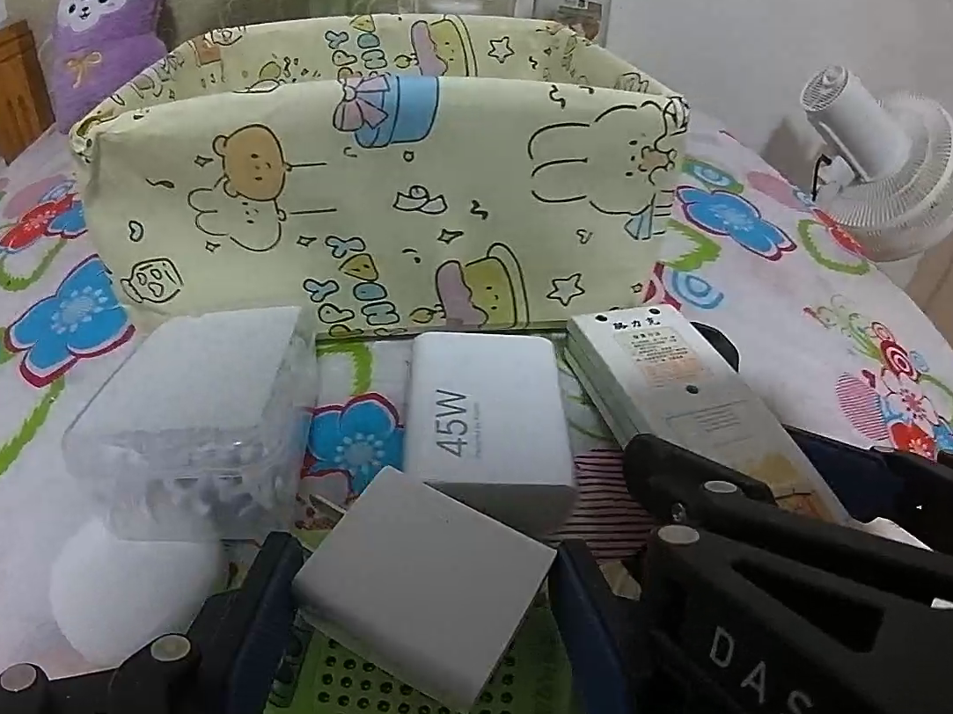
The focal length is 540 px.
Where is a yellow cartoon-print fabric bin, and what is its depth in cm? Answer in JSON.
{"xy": [389, 173], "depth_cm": 14.6}
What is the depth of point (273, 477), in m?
0.13
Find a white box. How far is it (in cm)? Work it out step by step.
Pixel: (487, 431)
Edge pixels: (406, 428), (567, 437)
Size in the image = √((567 - 406)² + (437 - 428)²) = 161 px
True size ≈ 4.4 cm
Distance = focal length · true size / size in the image = 540 · 4.4 / 161 = 14.8 cm
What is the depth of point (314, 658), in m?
0.12
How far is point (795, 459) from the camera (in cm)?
12.6
